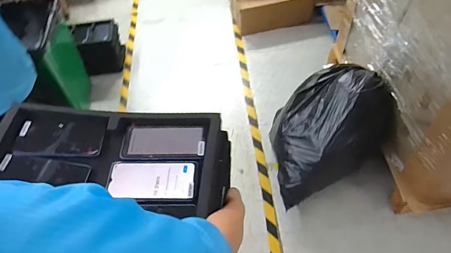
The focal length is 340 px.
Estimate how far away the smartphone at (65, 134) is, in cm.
66.3
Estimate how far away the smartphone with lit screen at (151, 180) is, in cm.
61.3
